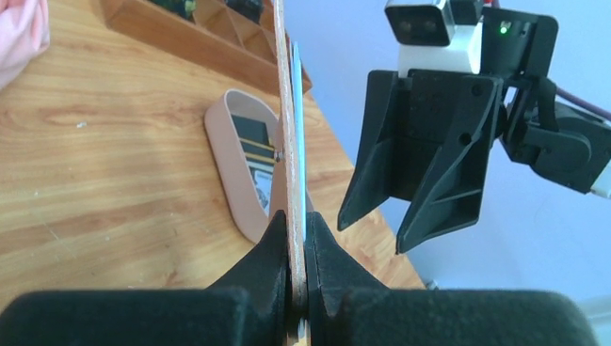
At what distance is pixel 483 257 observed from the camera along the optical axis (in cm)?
76.1

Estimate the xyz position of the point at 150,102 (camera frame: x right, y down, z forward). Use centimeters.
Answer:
(-16.1, -7.4, 41.9)

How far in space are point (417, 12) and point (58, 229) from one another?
28.4 cm

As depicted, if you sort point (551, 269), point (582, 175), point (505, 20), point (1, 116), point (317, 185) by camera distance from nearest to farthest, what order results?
1. point (1, 116)
2. point (505, 20)
3. point (582, 175)
4. point (317, 185)
5. point (551, 269)

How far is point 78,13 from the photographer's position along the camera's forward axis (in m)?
0.402

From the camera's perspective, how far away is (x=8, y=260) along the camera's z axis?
0.241 meters

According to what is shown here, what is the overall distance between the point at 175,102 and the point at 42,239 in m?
0.226

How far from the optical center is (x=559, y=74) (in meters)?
0.669

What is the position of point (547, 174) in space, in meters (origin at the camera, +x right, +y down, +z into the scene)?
(0.200, 0.001, 0.335)

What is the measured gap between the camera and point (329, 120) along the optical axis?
0.858 metres

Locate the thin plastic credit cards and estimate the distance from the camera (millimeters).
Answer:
[256,139], 497 millimeters

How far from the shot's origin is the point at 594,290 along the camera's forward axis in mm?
685

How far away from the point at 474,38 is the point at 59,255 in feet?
1.041

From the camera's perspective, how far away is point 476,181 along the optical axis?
10.86 inches

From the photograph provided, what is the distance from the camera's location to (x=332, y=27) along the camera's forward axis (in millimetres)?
833

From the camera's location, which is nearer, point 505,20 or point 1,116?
point 1,116

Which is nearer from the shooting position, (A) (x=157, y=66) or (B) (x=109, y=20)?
(B) (x=109, y=20)

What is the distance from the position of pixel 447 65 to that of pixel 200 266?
26.0 cm
